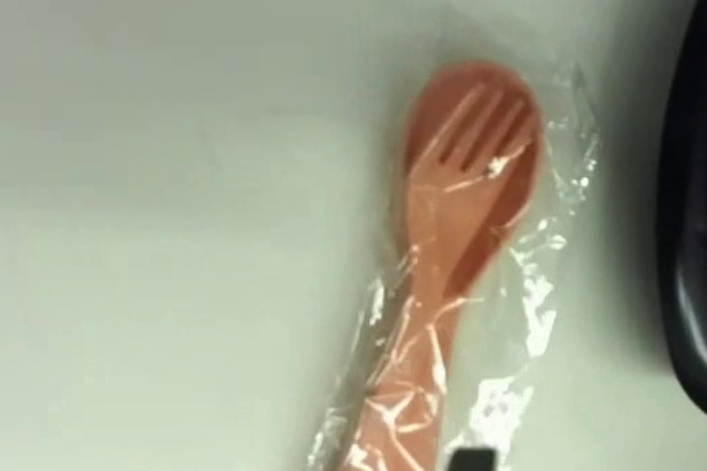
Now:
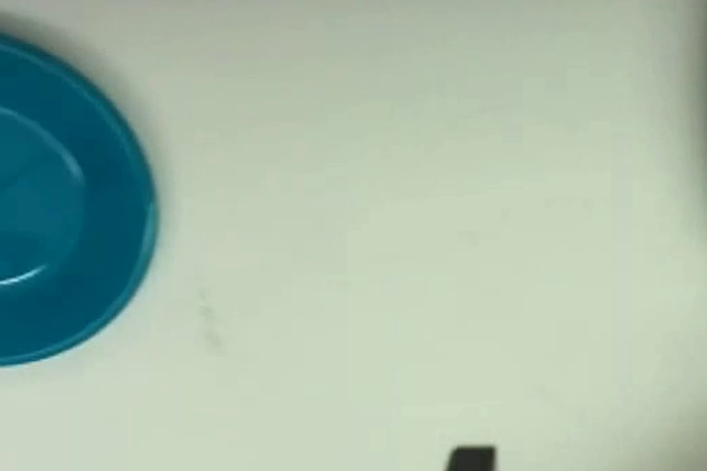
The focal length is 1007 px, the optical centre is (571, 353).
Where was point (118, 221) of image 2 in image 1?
out of view
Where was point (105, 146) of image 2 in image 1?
out of view
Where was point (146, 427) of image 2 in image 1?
out of view
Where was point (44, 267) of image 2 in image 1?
out of view
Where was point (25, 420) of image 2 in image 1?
out of view
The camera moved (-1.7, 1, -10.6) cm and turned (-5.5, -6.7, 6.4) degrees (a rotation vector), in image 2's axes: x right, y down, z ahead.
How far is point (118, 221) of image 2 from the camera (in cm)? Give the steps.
Match in image 1: out of view, so can't triangulate
Depth ≈ 30.7 cm
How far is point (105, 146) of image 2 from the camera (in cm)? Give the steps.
Match in image 1: out of view, so can't triangulate
Depth ≈ 29.9 cm
